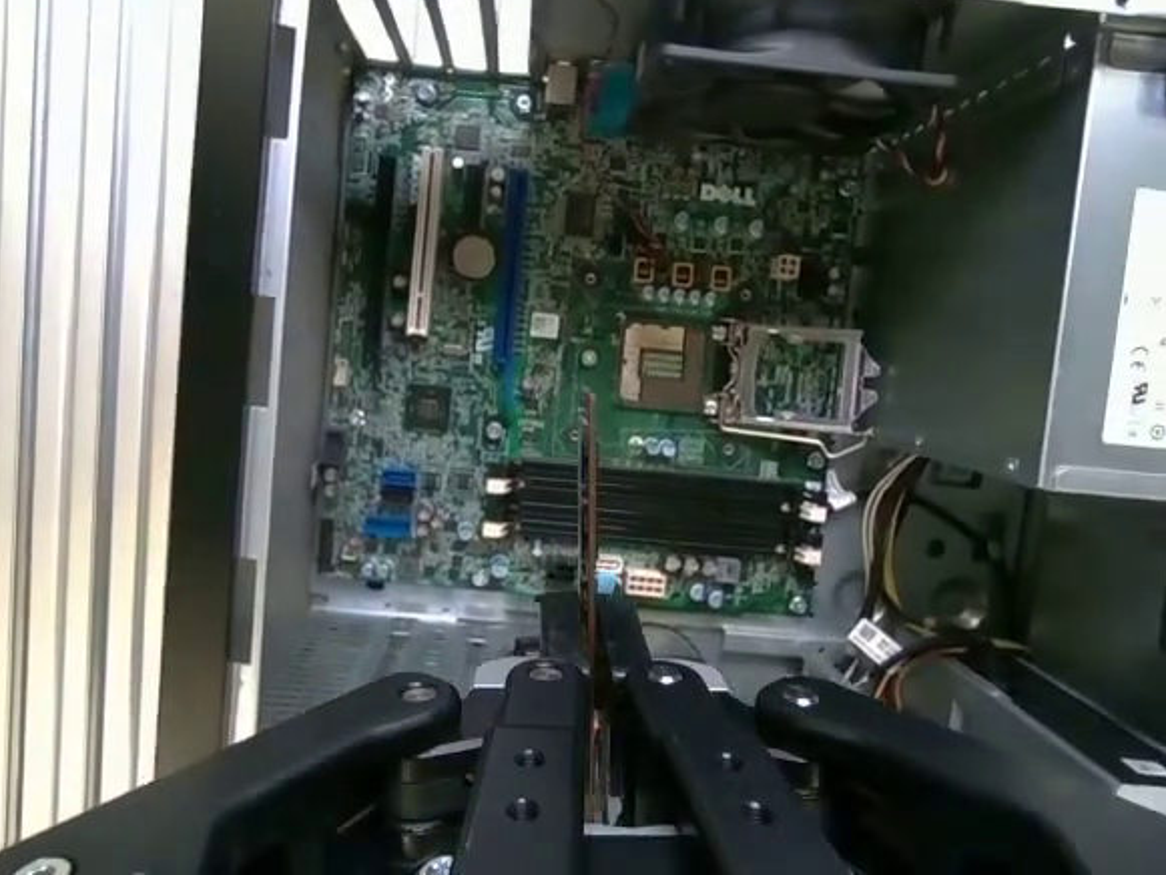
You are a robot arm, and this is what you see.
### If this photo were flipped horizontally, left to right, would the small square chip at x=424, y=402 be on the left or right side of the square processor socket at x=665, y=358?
right

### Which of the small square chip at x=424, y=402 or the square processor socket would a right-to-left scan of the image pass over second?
the small square chip

